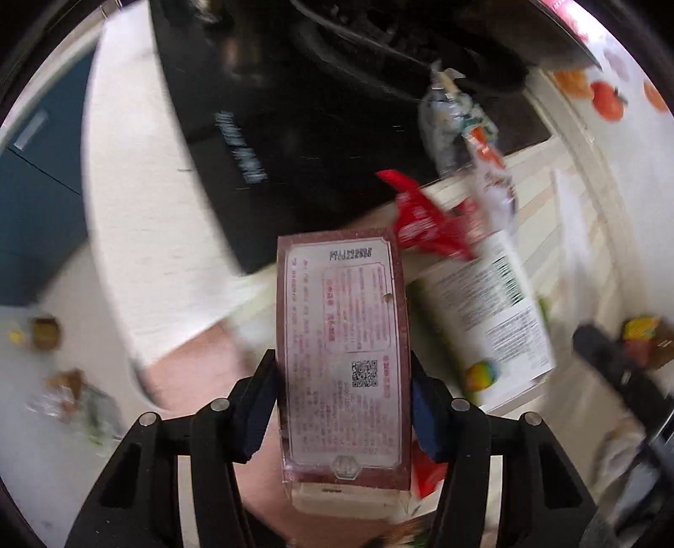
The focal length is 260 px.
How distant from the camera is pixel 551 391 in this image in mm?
202

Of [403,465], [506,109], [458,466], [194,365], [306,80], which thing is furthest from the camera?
[506,109]

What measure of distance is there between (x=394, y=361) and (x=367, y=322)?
2.1cm

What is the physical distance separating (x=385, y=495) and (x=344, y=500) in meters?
0.018

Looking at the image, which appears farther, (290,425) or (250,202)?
(250,202)

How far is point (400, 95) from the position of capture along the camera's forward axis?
6.59 inches

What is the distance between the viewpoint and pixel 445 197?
0.577 feet

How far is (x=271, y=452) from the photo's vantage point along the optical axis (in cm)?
14.5

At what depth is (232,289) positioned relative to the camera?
14.8 centimetres

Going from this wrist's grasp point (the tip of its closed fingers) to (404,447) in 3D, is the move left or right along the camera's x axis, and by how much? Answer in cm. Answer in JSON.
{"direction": "right", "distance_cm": 2.8}

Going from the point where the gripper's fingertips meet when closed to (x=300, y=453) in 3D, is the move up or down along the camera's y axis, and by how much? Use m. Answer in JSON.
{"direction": "down", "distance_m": 0.040}

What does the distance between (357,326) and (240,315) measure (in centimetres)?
7.6

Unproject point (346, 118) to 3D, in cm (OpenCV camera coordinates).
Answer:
(0.4, -12.7, 16.5)

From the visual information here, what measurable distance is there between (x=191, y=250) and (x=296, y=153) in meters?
0.095

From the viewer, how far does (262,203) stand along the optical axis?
0.498 feet

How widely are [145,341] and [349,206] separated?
16.6 cm

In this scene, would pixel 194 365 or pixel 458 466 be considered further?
pixel 194 365

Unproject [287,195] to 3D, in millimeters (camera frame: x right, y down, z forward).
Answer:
(-33, -58, 155)

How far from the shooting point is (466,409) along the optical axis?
0.251 ft

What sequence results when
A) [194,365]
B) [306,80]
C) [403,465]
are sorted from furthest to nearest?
[306,80], [194,365], [403,465]

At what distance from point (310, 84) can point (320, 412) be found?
0.228 m

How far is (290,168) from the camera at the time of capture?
0.513ft

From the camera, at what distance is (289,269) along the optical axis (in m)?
0.126

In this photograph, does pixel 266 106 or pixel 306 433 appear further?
pixel 266 106

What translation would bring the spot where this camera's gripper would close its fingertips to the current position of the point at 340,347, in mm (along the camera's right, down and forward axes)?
(0, -8, -19)

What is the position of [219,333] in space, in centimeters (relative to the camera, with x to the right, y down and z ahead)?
(-7.4, 2.9, 14.5)

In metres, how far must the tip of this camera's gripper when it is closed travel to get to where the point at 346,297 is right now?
0.033
